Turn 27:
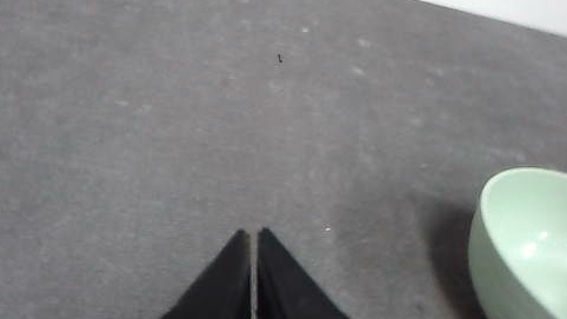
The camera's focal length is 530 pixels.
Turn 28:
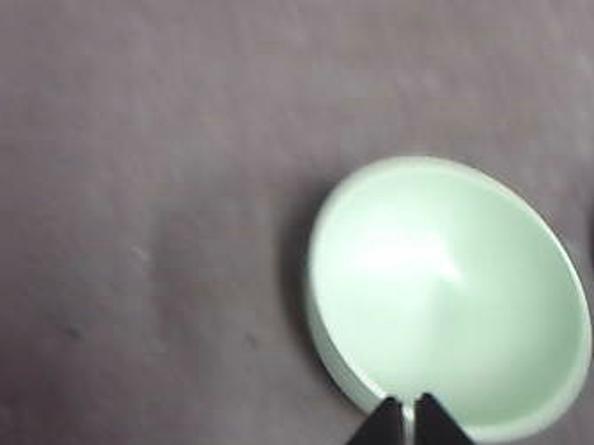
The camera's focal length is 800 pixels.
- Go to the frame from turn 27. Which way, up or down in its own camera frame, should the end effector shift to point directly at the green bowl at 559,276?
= down
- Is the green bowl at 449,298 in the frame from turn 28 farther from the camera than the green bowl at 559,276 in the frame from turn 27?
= Yes.
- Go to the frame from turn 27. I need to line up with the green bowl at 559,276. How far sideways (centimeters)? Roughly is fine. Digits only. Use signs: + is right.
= 17
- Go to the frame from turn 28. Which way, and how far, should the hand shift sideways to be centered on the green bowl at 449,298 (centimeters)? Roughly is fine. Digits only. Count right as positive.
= 2
